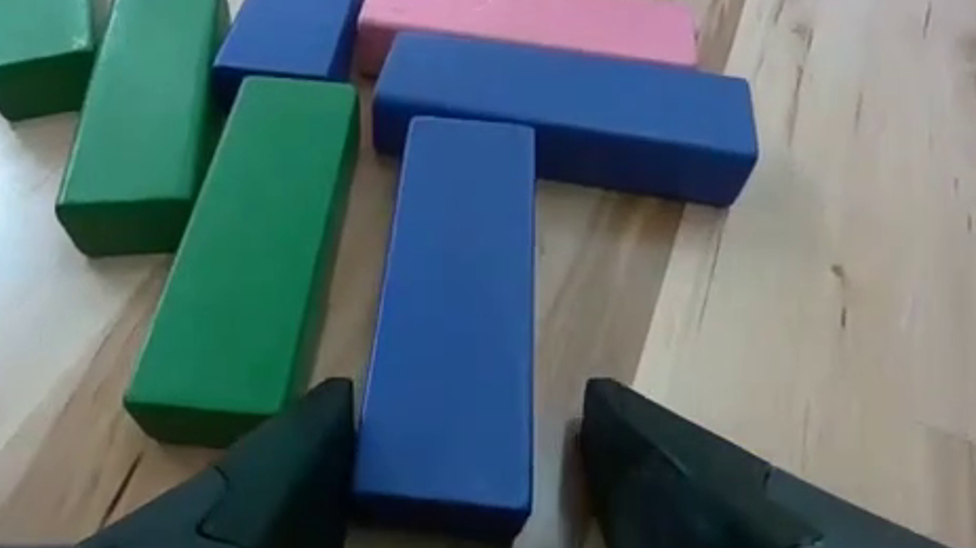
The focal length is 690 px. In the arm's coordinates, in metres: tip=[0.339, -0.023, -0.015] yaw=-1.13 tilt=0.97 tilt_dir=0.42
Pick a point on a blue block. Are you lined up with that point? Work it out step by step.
Blue block: at (452, 310)
Going straight down, the gripper lands at: (476, 413)
Offset right in the picture: about -0.005 m
Offset up in the picture: about 0.011 m
Picture right, in the arm's axes = (cos(yaw), sin(yaw)) = (cos(-1.13), sin(-1.13)) = (0.427, -0.904)
Picture up, in the arm's axes = (-sin(yaw), cos(yaw)) = (0.904, 0.427)
Move = offset right * picture right + offset up * picture up = -0.005 * (0.427, -0.904) + 0.011 * (0.904, 0.427) = (0.008, 0.009) m
New position = tip + move = (0.339, -0.023) + (0.008, 0.009) = (0.347, -0.014) m
Distance to move = sqrt(0.008^2 + 0.009^2) = 0.012 m
Lined up (within 0.02 m)? 0.012 < 0.02, so yes
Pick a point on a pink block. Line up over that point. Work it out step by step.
Pink block: at (525, 13)
Going straight down, the gripper lands at: (476, 413)
Offset right in the picture: about 0.015 m
Offset up in the picture: about 0.090 m
Picture right, in the arm's axes = (cos(yaw), sin(yaw)) = (cos(-1.13), sin(-1.13)) = (0.427, -0.904)
Picture up, in the arm's axes = (-sin(yaw), cos(yaw)) = (0.904, 0.427)
Move = offset right * picture right + offset up * picture up = 0.015 * (0.427, -0.904) + 0.090 * (0.904, 0.427) = (0.088, 0.025) m
New position = tip + move = (0.339, -0.023) + (0.088, 0.025) = (0.427, 0.002) m
Distance to move = sqrt(0.088^2 + 0.025^2) = 0.091 m
Lined up before the move (within 0.02 m)? 0.091 >= 0.02, so no
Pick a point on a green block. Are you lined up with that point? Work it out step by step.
Green block: at (247, 256)
Going straight down, the gripper lands at: (476, 413)
Offset right in the picture: about -0.037 m
Offset up in the picture: about 0.022 m
Picture right, in the arm's axes = (cos(yaw), sin(yaw)) = (cos(-1.13), sin(-1.13)) = (0.427, -0.904)
Picture up, in the arm's axes = (-sin(yaw), cos(yaw)) = (0.904, 0.427)
Move = offset right * picture right + offset up * picture up = -0.037 * (0.427, -0.904) + 0.022 * (0.904, 0.427) = (0.004, 0.043) m
New position = tip + move = (0.339, -0.023) + (0.004, 0.043) = (0.343, 0.020) m
Distance to move = sqrt(0.004^2 + 0.043^2) = 0.043 m
Lined up (within 0.02 m)? 0.043 >= 0.02, so no
